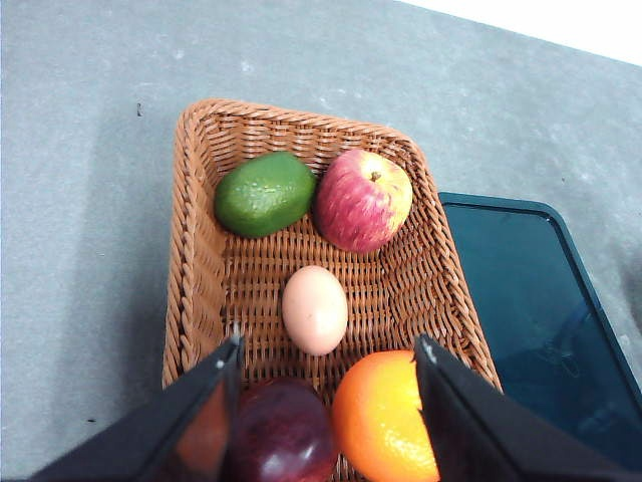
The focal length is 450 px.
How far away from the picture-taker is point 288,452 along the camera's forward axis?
0.726 feet

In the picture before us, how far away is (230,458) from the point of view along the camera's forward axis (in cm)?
22.0

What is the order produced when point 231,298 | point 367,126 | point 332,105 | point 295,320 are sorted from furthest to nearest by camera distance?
point 332,105
point 367,126
point 231,298
point 295,320

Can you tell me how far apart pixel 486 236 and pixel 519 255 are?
3.7 cm

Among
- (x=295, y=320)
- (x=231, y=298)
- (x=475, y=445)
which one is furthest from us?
(x=231, y=298)

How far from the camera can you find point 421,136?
1.634 ft

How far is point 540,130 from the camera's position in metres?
0.583

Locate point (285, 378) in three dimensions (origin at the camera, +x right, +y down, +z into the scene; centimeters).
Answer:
(-2.7, 7.6, 25.2)

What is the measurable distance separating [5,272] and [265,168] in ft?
0.580

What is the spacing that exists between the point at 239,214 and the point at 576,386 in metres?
0.308

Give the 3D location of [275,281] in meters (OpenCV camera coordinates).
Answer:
(-0.043, 0.030, 0.334)

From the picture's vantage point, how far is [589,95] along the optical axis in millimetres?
677

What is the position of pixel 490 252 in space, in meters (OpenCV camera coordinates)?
(0.148, 0.012, 0.432)

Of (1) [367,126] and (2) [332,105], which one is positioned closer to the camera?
(1) [367,126]

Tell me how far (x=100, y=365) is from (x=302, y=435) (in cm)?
13.8

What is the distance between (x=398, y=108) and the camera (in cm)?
51.2

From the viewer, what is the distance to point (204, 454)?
0.094m

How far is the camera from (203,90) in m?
0.429

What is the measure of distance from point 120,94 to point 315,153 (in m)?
0.177

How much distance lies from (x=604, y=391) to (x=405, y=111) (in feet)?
1.095

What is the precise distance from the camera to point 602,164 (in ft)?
1.924

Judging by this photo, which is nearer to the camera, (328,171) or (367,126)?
(328,171)
